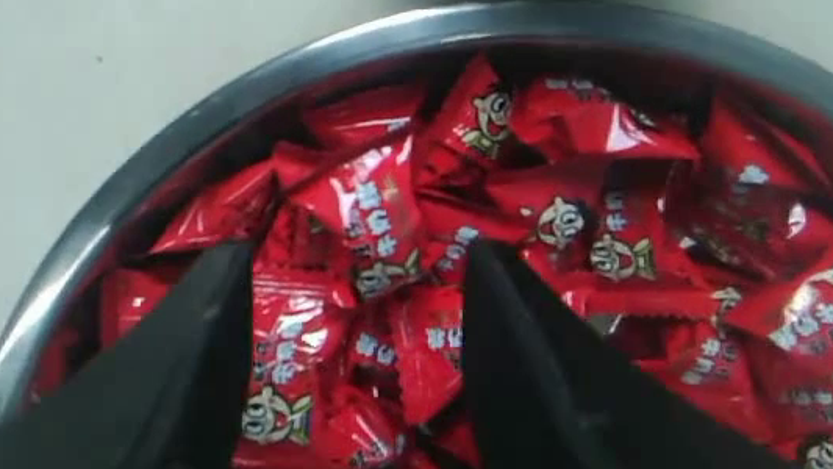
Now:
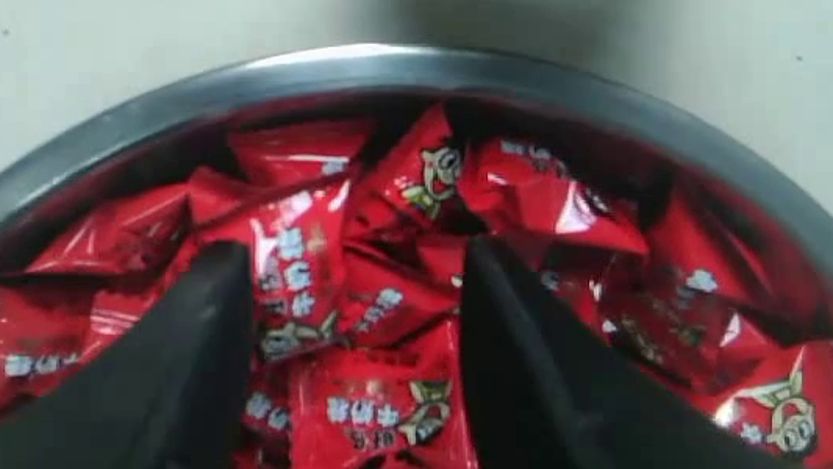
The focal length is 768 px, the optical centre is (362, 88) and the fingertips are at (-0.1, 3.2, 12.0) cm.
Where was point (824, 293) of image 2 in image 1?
out of view
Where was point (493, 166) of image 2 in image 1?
[540, 102]
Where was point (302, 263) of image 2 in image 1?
[380, 211]
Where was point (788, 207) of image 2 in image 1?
[826, 94]
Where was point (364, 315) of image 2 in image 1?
[446, 252]
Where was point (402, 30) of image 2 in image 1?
out of view
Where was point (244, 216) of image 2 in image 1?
[325, 178]
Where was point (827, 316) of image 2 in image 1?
out of view
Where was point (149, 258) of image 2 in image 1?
[251, 228]
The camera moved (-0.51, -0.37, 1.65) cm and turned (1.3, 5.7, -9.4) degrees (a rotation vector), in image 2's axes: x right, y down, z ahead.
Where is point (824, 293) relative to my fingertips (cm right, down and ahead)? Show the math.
Match in image 1: out of view, so can't triangulate
Depth ≈ 14.7 cm
Right of the camera = (x - centre x) × depth / focal length = (824 - 362) × 14.7 / 768 = 8.8 cm
Down from the camera = (y - centre y) × depth / focal length = (293 - 88) × 14.7 / 768 = 3.9 cm
Offset = (right, down, depth) - fingertips = (8.8, 3.9, 14.7) - (-0.1, 3.2, 12.0) = (8.9, 0.7, 2.7) cm
Between the fingers? no
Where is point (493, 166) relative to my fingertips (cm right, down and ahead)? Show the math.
Match in image 1: (540, 102)
Lens distortion: small
With the camera's turn undone = (540, 102) rotated by (-1.3, -5.7, 9.4) degrees = (456, 141)
Shift in x = 456 - 493 = -37 px
Pixels from centre = 456 - 362 = 94 px
Depth = (focal length × move right - pixels from centre × move ahead) / shift = (768 × (-0.51) - 94 × 1.65) / (-37) = (-391.68 - 155.1) / (-37) = -546.78 / (-37) = 14.8 cm
Right of the camera = (x - centre x) × depth / focal length = (493 - 362) × 14.8 / 768 = 2.5 cm
Down from the camera = (y - centre y) × depth / focal length = (166 - 88) × 14.8 / 768 = 1.5 cm
Offset = (right, down, depth) - fingertips = (2.5, 1.5, 14.8) - (-0.1, 3.2, 12.0) = (2.6, -1.7, 2.8) cm
Between the fingers? no
